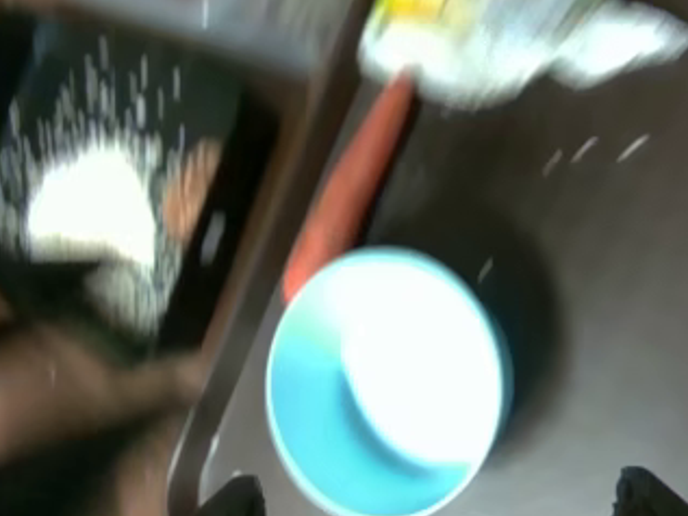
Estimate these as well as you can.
> Which one is closer up, the surface at (309,376) or the surface at (606,419)?
the surface at (606,419)
> In the actual world, the surface at (278,137) is how far from the surface at (309,376), in cm?
14.6 cm
> How far back from the lens is the surface at (450,332), in cm?
34.5 cm
> Compute the depth of the surface at (515,471) in camera coordinates. Report lengths in cm.
31.9 cm
> Which would the camera see as farther away: the surface at (569,406) or the surface at (278,137)?
the surface at (278,137)
> Compute the depth of the surface at (554,16) in camera coordinates. Report lengths in cm.
30.7 cm
